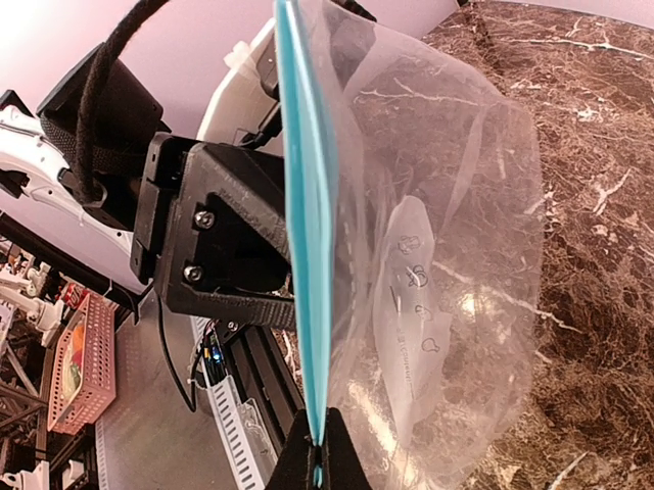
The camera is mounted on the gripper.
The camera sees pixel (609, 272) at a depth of 22.6 cm.
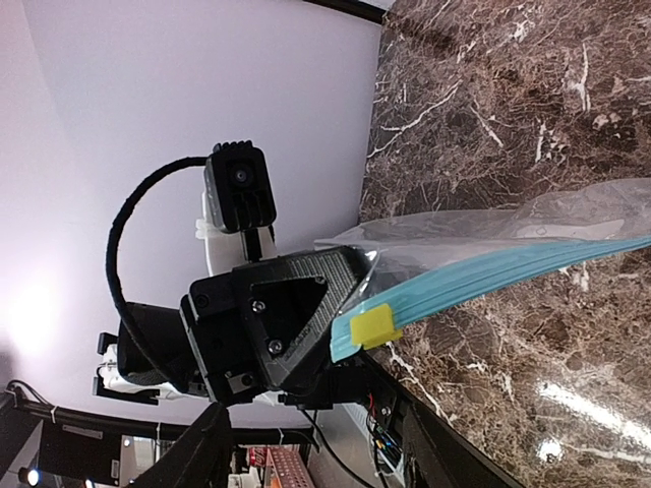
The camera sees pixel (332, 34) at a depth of 68.6 cm.
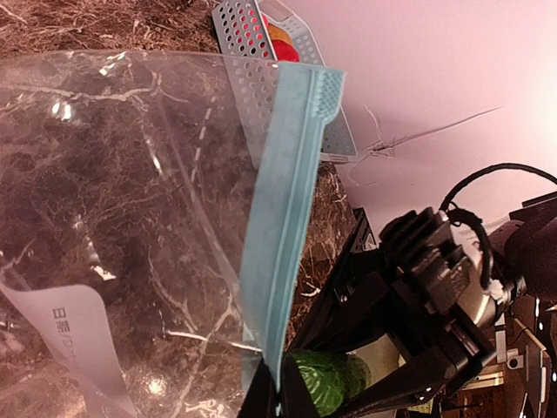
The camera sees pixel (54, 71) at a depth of 18.2 cm.
